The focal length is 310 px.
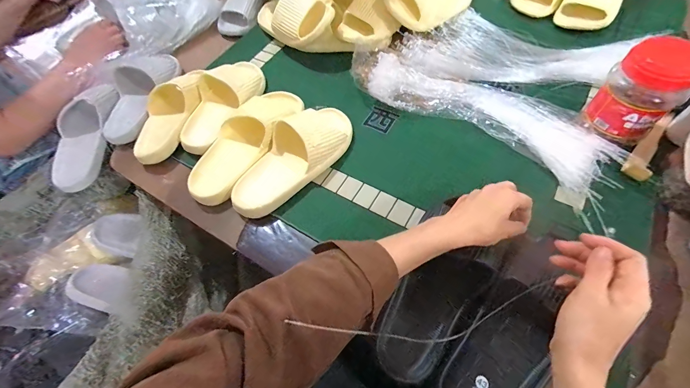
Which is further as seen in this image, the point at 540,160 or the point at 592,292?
the point at 540,160

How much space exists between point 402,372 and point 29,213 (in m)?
0.83

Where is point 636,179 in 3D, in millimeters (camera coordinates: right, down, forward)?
(422, -22, 442)

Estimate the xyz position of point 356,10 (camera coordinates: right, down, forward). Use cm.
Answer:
(2.5, -40.4, 67.1)

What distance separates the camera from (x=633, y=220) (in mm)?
435

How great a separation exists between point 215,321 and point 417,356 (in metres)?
0.23

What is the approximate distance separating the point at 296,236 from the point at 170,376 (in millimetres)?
273

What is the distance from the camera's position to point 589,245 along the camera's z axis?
0.31 m

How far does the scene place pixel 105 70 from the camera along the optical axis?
725 millimetres

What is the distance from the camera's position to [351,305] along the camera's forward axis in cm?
30.4

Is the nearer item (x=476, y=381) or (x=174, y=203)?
(x=476, y=381)

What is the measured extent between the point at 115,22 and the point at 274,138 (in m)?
0.64

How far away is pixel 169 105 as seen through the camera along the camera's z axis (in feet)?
2.10

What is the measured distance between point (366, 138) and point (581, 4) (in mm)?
573

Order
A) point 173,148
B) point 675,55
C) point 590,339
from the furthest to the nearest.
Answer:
point 173,148 > point 675,55 > point 590,339

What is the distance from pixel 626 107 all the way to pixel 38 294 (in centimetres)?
104.6

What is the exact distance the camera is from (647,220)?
43.3 cm

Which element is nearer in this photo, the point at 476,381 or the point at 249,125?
the point at 476,381

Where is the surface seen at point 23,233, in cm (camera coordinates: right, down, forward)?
(-71.3, 8.8, 67.7)

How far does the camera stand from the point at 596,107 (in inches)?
18.95

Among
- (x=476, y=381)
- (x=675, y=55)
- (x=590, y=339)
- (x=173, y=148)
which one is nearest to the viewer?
(x=590, y=339)

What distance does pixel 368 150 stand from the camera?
0.55 meters

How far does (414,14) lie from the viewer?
2.081ft
